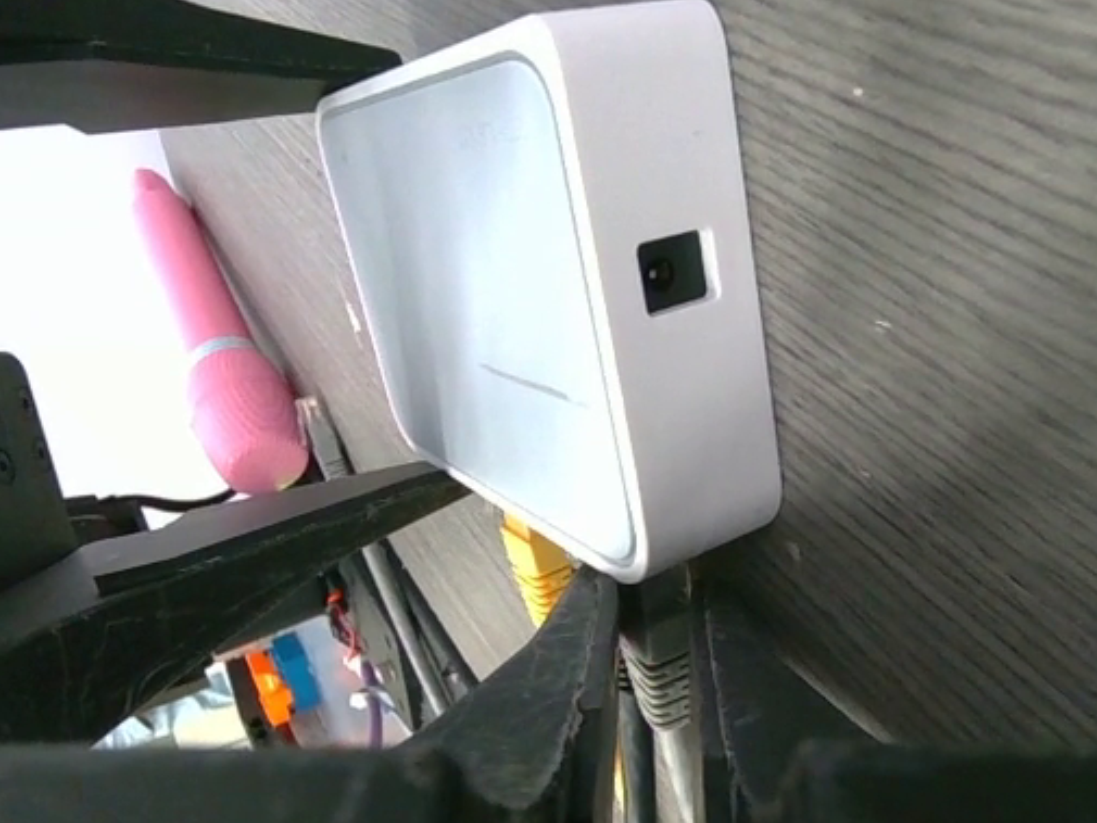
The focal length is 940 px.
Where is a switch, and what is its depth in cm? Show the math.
Pixel: (555, 285)
Edges: (513, 23), (586, 563)
Apparent size = sqrt((586 - 513)**2 + (563 - 23)**2) = 545 px
Actual size ~ 6.9 cm
Distance = focal length * actual size / apparent size = 940 * 6.9 / 545 = 11.9 cm
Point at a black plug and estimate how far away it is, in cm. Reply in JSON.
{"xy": [648, 659], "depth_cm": 14.5}
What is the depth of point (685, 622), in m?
0.15
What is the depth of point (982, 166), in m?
0.08
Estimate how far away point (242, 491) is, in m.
0.40
